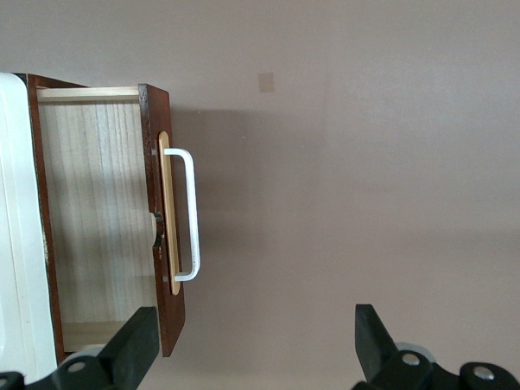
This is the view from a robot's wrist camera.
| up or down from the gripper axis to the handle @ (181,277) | Down |
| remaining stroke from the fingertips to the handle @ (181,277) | 25.0 cm |
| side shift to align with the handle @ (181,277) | Left 11.0 cm |
